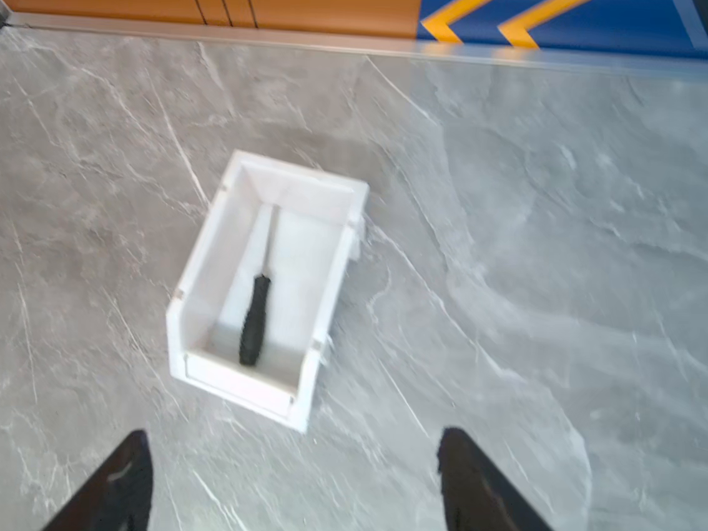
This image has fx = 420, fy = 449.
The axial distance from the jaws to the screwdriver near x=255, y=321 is 23 centimeters.
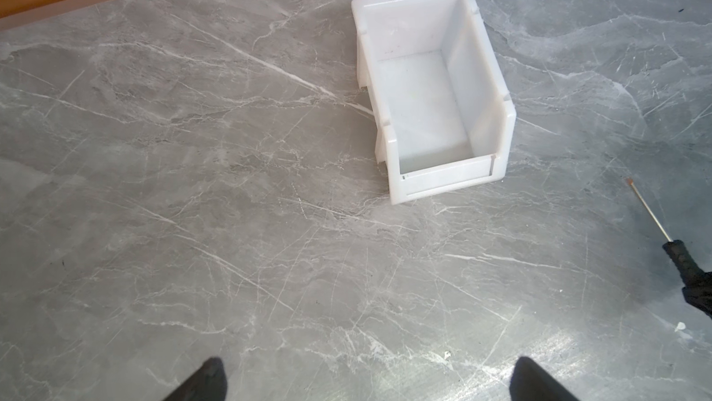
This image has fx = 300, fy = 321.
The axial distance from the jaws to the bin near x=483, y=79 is 24 centimeters.
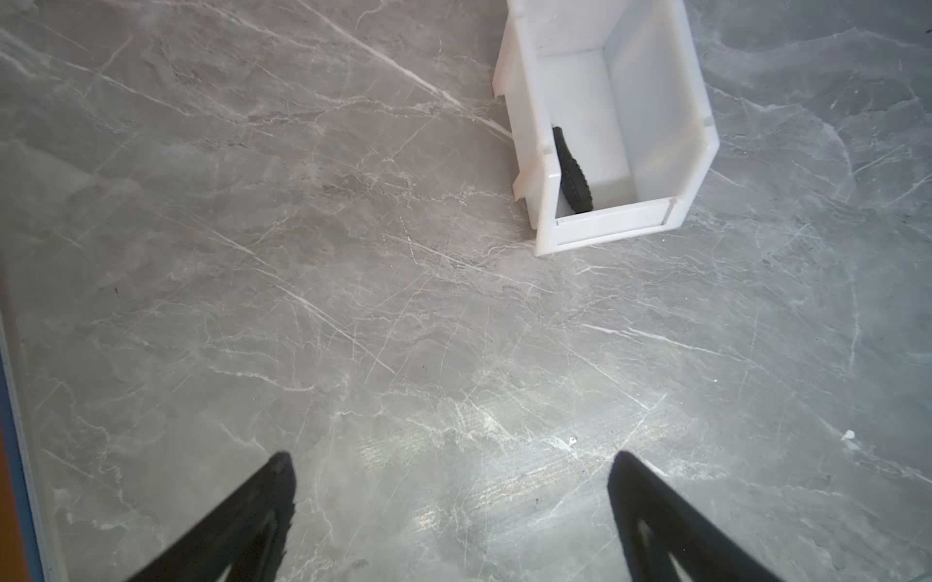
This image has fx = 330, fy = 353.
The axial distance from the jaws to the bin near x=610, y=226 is 18 centimeters.
